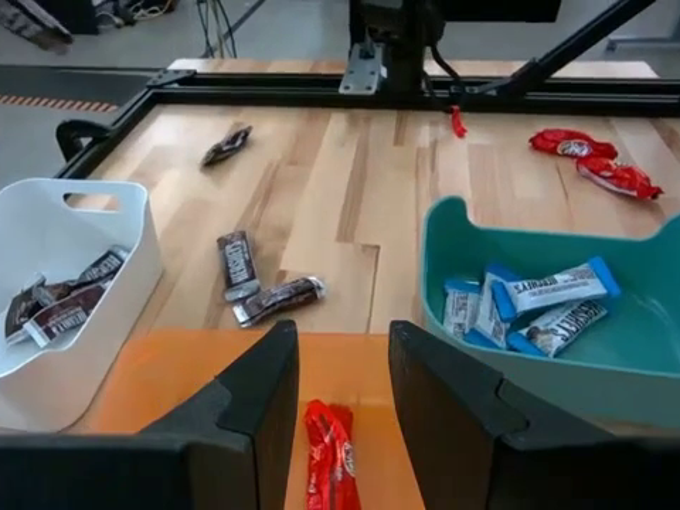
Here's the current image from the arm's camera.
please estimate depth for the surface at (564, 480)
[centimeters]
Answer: about 4.7 cm
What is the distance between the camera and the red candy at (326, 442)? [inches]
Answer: about 10.7 in
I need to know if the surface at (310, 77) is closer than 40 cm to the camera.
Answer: no
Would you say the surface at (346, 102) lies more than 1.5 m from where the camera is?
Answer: no
